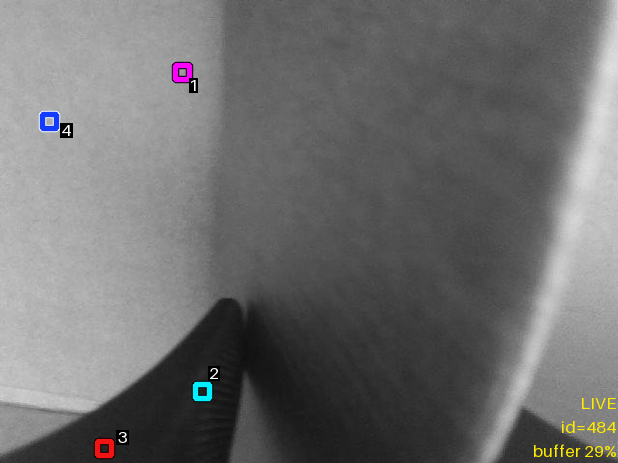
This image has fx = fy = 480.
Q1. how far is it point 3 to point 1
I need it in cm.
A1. 11.2 cm

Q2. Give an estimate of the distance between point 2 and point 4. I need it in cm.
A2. 11.1 cm

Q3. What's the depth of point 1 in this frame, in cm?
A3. 14.6 cm

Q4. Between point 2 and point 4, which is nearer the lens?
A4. point 2

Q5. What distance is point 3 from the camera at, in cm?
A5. 6.1 cm

